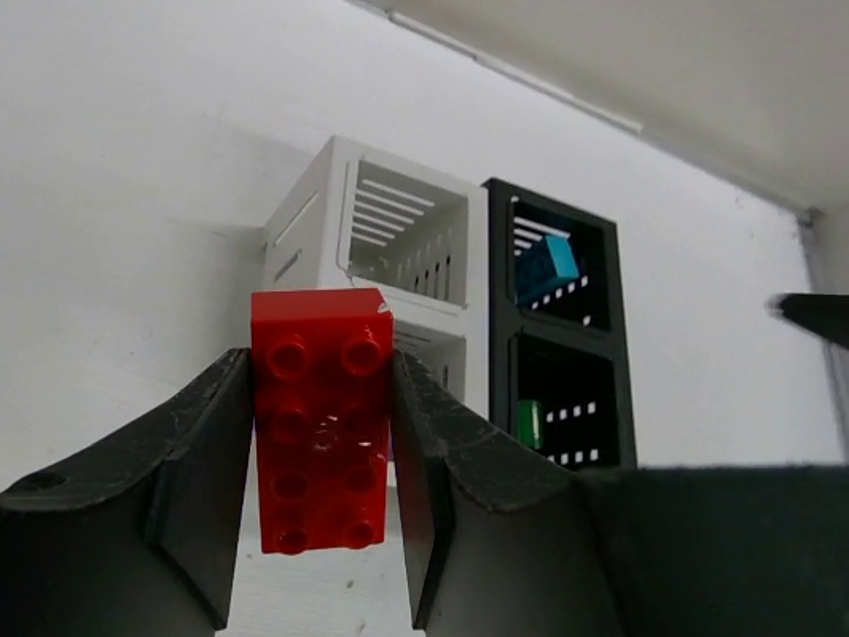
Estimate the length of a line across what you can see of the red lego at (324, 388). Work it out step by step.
Real span ~ 6.4 cm
Opposite edges: (321, 291), (329, 549)
Span in pixels = sqrt((329 - 321)**2 + (549 - 291)**2) = 258 px
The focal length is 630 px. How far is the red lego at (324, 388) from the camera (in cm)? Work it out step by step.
Distance from the camera = focal length * real span / span in pixels = 630 * 6.4 / 258 = 15.6 cm
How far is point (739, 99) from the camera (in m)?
0.68
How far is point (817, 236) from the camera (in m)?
0.83
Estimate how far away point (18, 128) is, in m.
0.41
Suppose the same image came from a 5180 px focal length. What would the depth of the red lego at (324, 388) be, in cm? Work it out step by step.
Distance from the camera = focal length * real span / span in pixels = 5180 * 6.4 / 258 = 128.5 cm
